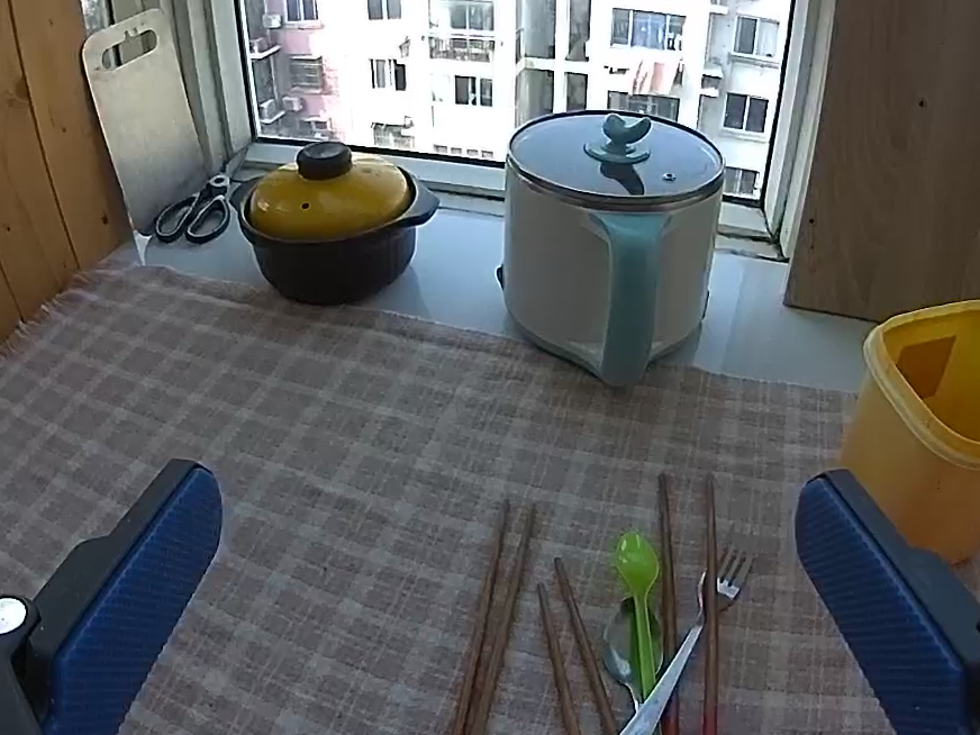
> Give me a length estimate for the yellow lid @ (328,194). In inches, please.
5.8 inches
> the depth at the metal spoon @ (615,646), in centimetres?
33.3 centimetres
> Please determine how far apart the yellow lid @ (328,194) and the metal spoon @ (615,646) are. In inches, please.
16.4 inches
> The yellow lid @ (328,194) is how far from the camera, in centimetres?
57.5 centimetres
